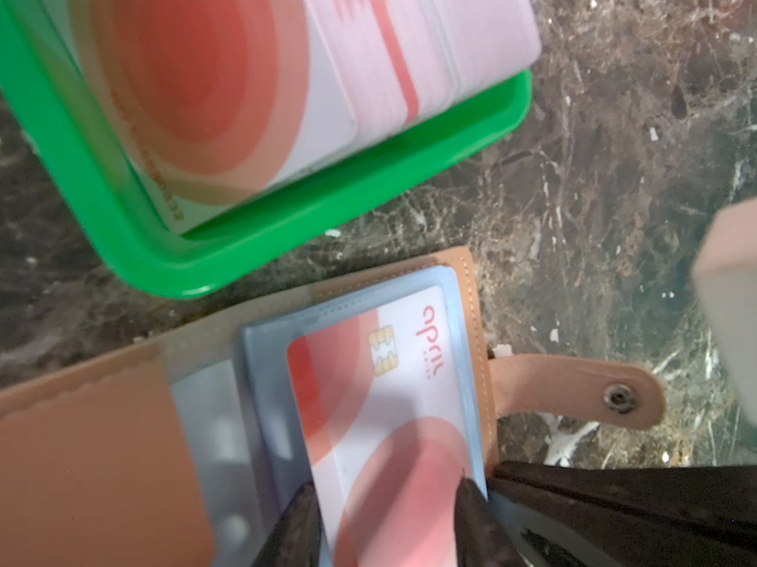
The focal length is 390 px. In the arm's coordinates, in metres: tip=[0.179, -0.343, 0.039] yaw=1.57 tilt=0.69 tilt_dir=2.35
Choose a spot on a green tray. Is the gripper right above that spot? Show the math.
Green tray: at (130, 233)
Where the gripper would land: (359, 476)
Error right in the image ≈ -0.051 m
Error up in the image ≈ 0.057 m
Image right, in the arm's axes = (cos(yaw), sin(yaw)) = (cos(1.57), sin(1.57)) = (0.001, 1.000)
Image up, in the arm's axes = (-sin(yaw), cos(yaw)) = (-1.000, 0.001)
Move = error right × image right + error up × image up = -0.051 × (0.001, 1.000) + 0.057 × (-1.000, 0.001) = (-0.057, -0.051) m
Goal = tip + move = (0.179, -0.343) + (-0.057, -0.051) = (0.122, -0.394) m
Length of the move = √((-0.057)² + (-0.051)²) = 0.076 m
Lined up (within 0.02 m)? 0.076 ≥ 0.02, so no
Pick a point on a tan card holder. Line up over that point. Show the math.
Tan card holder: at (24, 484)
Where the gripper would land: (359, 476)
Error right in the image ≈ -0.072 m
Error up in the image ≈ 0.011 m (measured in the arm's xy plane; from this camera angle, the point appears below the landing spot)
Image right, in the arm's axes = (cos(yaw), sin(yaw)) = (cos(1.57), sin(1.57)) = (0.001, 1.000)
Image up, in the arm's axes = (-sin(yaw), cos(yaw)) = (-1.000, 0.001)
Move = error right × image right + error up × image up = -0.072 × (0.001, 1.000) + 0.011 × (-1.000, 0.001) = (-0.011, -0.072) m
Goal = tip + move = (0.179, -0.343) + (-0.011, -0.072) = (0.168, -0.415) m
Length of the move = √((-0.011)² + (-0.072)²) = 0.073 m
Lined up before moving (within 0.02 m)? 0.073 ≥ 0.02, so no
